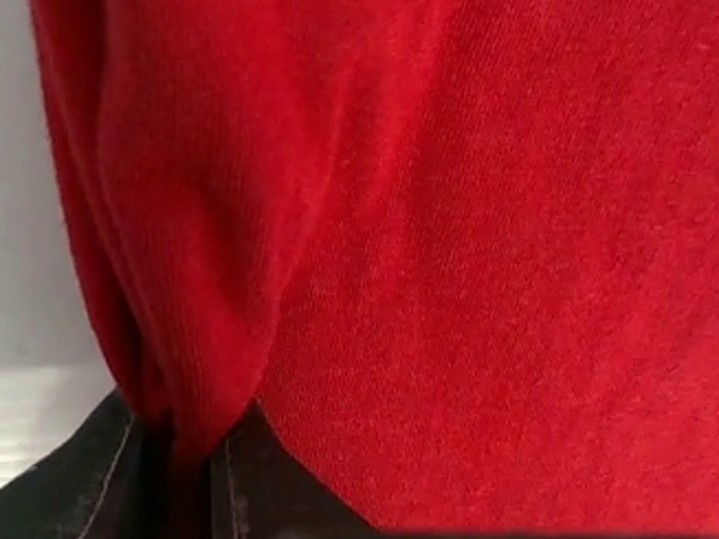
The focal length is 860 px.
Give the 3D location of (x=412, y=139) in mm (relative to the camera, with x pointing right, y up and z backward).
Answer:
(8, 21, -146)

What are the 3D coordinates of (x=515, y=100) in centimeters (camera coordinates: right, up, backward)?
(2.6, 2.8, -15.1)

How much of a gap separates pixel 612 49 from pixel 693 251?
0.160 feet

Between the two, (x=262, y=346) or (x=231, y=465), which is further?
(x=262, y=346)

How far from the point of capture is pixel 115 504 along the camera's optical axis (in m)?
0.086

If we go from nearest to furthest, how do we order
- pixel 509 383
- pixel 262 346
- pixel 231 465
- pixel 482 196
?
pixel 231 465 → pixel 262 346 → pixel 482 196 → pixel 509 383

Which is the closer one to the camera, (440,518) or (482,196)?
(482,196)

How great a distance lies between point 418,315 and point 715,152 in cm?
6.4

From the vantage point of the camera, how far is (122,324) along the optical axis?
0.121m

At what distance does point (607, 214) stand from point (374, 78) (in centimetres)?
5.8

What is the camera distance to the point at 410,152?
0.147 meters

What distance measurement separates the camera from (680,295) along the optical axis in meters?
0.185

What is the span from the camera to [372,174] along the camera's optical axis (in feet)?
0.467

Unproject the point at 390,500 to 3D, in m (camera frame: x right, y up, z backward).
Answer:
(0.006, -0.047, -0.177)

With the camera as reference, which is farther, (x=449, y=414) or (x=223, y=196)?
(x=449, y=414)

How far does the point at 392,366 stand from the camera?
16.1 cm

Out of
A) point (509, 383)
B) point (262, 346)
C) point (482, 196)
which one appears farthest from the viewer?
point (509, 383)

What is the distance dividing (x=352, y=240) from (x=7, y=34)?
6.4 centimetres

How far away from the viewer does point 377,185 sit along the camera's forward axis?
0.145 m

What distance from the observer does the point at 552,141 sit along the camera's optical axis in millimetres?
157

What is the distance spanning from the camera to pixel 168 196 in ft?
0.370

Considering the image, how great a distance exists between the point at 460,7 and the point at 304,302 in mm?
54

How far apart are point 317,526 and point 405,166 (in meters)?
0.079
